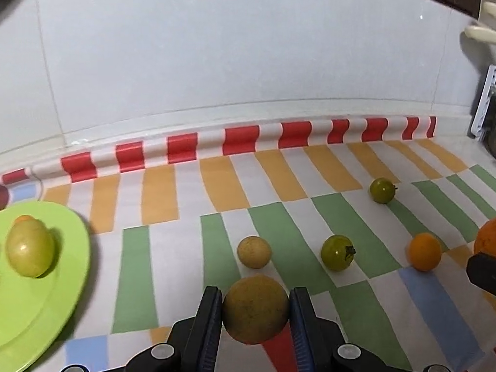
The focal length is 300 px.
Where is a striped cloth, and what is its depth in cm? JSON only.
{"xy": [357, 278], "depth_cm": 23.9}
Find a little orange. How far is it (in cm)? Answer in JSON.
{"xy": [424, 251], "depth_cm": 23.2}
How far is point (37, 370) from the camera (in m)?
0.16
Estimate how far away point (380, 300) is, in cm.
22.2
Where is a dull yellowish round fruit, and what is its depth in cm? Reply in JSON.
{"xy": [255, 310], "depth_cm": 10.9}
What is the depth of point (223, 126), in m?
0.36
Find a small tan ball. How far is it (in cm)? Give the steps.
Pixel: (254, 251)
Edge pixels: (246, 237), (262, 268)
Span in pixels = √((262 − 246)² + (268 − 237)²) = 35 px
Physical span ≈ 2.8 cm
Depth = focal length × physical span ÷ span in pixels = 300 × 2.8 ÷ 35 = 24.0 cm
